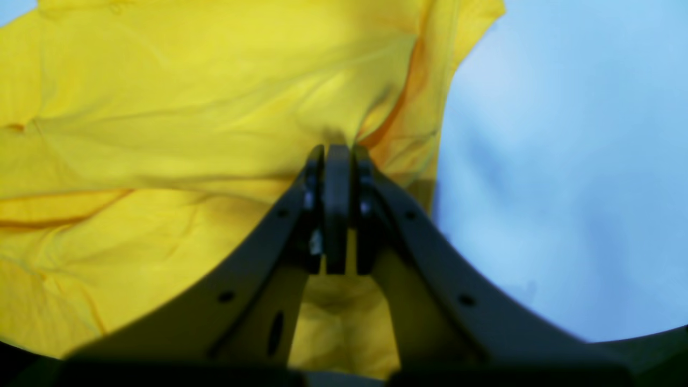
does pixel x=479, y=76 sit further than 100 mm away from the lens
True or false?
true
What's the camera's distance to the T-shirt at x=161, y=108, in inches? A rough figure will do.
6
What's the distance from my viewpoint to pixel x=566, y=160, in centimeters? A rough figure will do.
16
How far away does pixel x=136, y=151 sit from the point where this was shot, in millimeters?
151
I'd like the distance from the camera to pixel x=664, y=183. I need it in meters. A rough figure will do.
0.16
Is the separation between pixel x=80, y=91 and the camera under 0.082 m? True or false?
false
